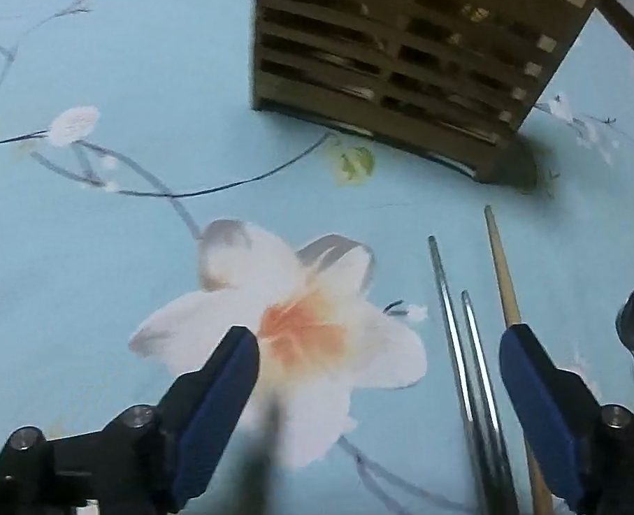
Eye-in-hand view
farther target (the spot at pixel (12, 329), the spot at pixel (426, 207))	The spot at pixel (426, 207)
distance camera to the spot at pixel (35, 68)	0.23 m
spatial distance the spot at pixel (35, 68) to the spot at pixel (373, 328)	0.28 m
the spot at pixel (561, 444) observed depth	0.07 m
